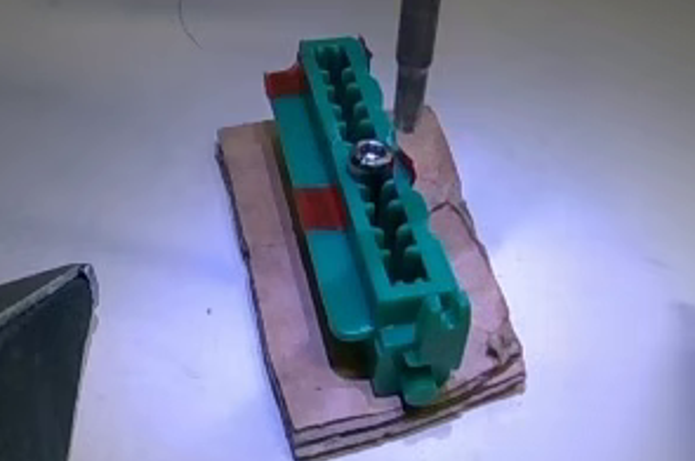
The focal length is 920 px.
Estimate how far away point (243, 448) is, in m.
0.098
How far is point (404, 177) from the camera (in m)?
0.099
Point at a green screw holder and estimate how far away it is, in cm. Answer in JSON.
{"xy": [392, 297], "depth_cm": 9.0}
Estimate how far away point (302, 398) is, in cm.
9.8
